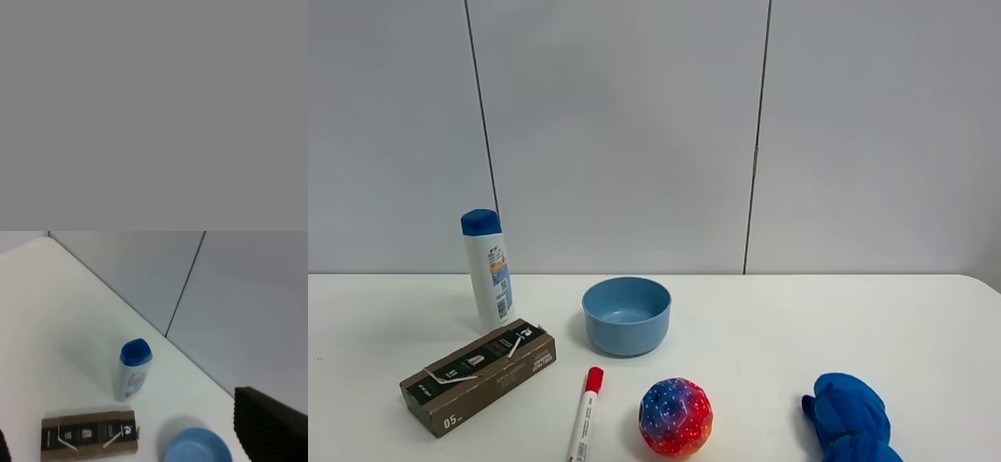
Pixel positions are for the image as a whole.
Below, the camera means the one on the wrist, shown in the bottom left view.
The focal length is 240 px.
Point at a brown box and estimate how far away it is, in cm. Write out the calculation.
Pixel: (89, 439)
Endpoints: (41, 441), (137, 431)
Size in the image = √((137 - 41)² + (441 - 431)²) = 97 px
True size ≈ 18.0 cm
Depth = focal length · true size / size in the image = 240 · 18.0 / 97 = 44.5 cm
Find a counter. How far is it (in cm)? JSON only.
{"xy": [44, 327], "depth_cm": 60.1}
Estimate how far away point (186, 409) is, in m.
0.574
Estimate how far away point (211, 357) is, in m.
0.589
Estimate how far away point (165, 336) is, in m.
0.672
